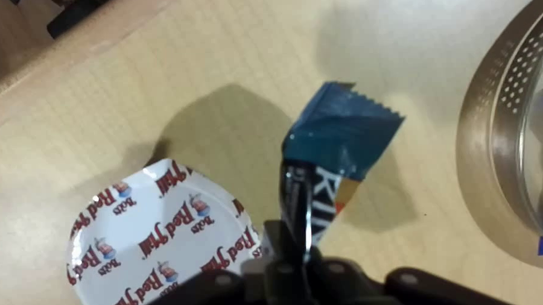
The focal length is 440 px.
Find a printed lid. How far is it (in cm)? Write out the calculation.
Position in the image: (163, 229)
Edges: (67, 270), (237, 201)
Apparent size = sqrt((237 - 67)^2 + (270 - 201)^2) = 183 px
Physical size: about 9.2 cm
Distance = focal length * physical size / apparent size = 440 * 9.2 / 183 = 22.1 cm
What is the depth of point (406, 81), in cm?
27.9
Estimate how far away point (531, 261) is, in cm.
31.8
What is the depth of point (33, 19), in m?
0.967
